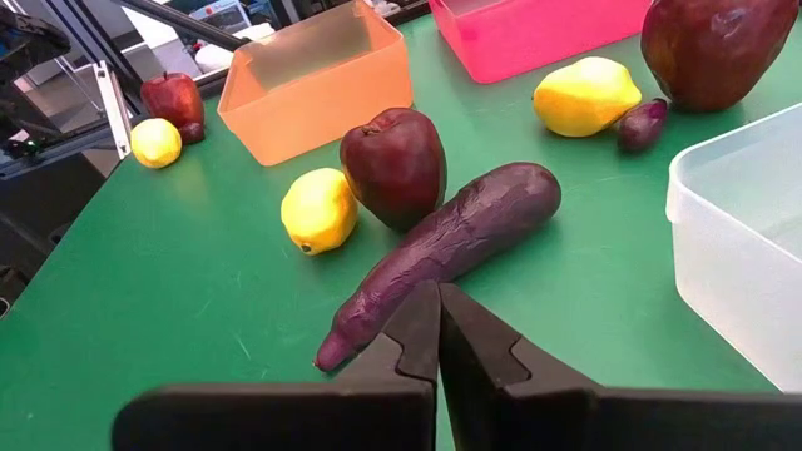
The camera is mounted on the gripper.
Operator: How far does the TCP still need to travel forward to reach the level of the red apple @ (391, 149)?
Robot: 5 inches more.
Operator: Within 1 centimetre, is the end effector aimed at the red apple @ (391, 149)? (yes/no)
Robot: No
